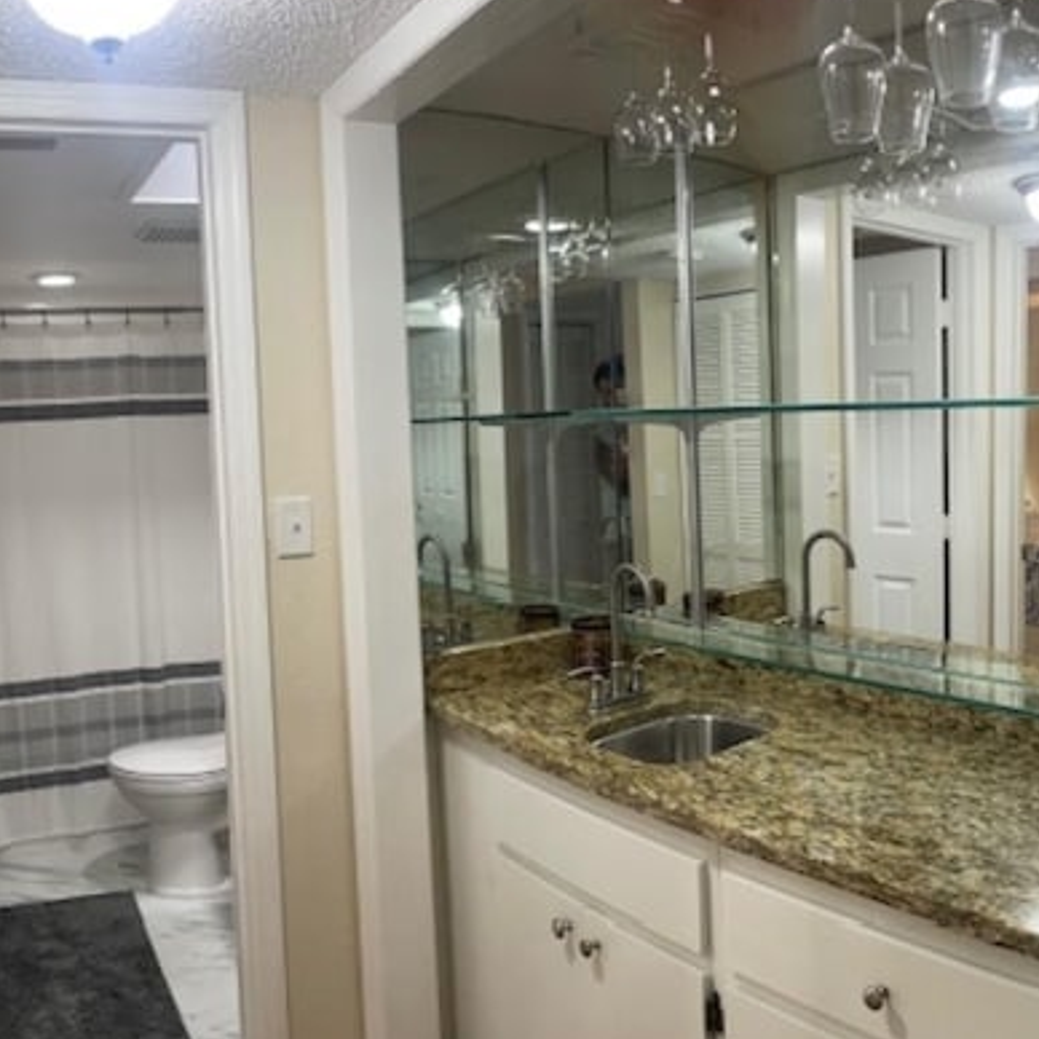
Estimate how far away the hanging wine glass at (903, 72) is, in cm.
205.1
